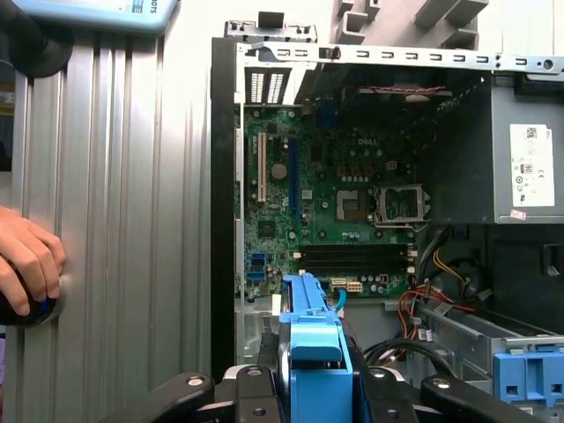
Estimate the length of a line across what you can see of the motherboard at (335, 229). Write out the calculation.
Physical size ~ 21.2 cm
Edges: (335, 125), (336, 289)
Size in pixels = sqrt((336 - 335)**2 + (289 - 125)**2) = 164 px
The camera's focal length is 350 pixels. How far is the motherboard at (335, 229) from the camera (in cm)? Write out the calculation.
Distance = focal length * physical size / size in pixels = 350 * 21.2 / 164 = 45.2 cm
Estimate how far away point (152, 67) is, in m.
0.452
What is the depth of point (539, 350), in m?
0.318
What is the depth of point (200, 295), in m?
0.448
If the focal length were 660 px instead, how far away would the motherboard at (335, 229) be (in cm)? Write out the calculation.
Distance = focal length * physical size / size in pixels = 660 * 21.2 / 164 = 85.3 cm
